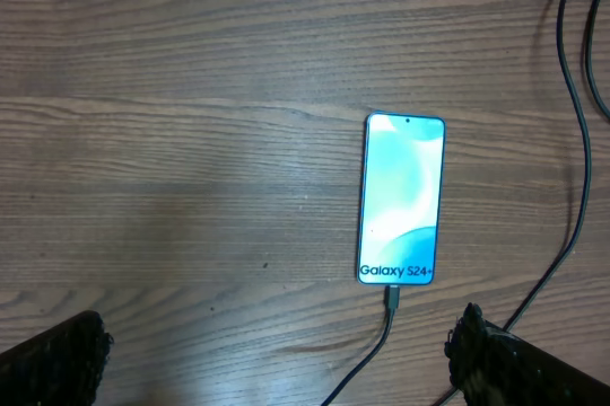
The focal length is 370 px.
Prompt: The phone — how wide is it in reality?
Response: Approximately 7.5 cm

Prompt: How long is the phone in reality?
Response: Approximately 15.7 cm

